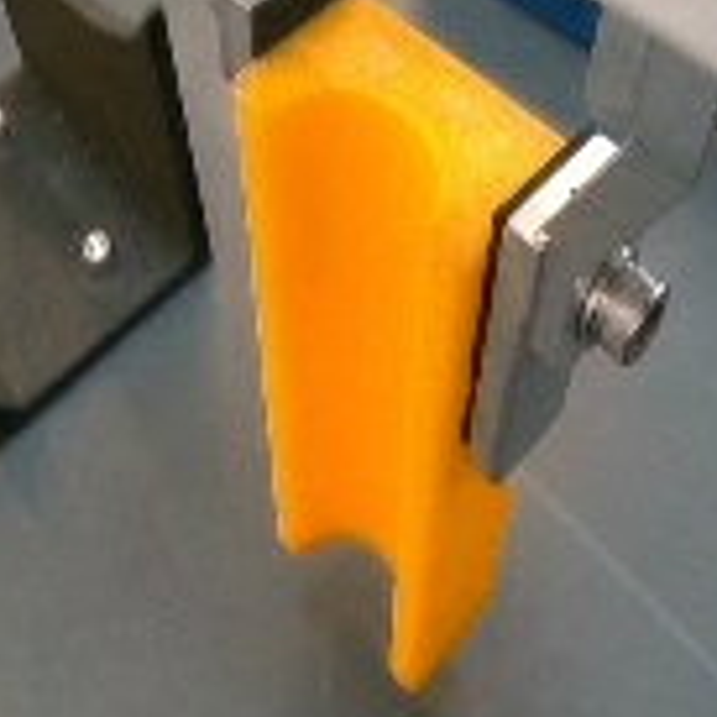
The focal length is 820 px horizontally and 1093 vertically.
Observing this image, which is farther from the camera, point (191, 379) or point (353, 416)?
point (191, 379)

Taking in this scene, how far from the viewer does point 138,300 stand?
0.28 m

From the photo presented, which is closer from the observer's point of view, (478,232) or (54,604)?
(478,232)

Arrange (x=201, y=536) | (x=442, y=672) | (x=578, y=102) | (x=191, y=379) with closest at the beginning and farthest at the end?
1. (x=442, y=672)
2. (x=201, y=536)
3. (x=191, y=379)
4. (x=578, y=102)

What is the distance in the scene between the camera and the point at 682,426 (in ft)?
0.82

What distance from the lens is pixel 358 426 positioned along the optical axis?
16.9 cm

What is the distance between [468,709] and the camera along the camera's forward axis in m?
0.21

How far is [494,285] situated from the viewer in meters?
0.11

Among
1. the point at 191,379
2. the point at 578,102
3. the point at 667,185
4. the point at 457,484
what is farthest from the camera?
the point at 578,102

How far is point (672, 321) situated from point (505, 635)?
10.5 cm

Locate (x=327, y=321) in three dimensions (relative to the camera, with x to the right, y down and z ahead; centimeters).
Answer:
(-0.6, -0.5, 15.7)

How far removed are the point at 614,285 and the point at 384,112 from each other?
1.71 inches

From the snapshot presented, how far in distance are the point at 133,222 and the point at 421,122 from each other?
0.19 metres

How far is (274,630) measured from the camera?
8.79 inches

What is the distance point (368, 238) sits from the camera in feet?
0.47

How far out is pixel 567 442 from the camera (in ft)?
0.82

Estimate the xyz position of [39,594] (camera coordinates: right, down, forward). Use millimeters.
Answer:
(-93, 51, 232)

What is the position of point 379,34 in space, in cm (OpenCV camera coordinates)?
(0.3, -4.0, 14.0)

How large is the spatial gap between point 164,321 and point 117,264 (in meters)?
0.02

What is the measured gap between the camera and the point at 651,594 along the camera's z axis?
0.736 feet

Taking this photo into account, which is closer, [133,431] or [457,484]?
[457,484]

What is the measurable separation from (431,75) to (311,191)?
2.4 cm

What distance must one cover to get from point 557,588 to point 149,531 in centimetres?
11.9
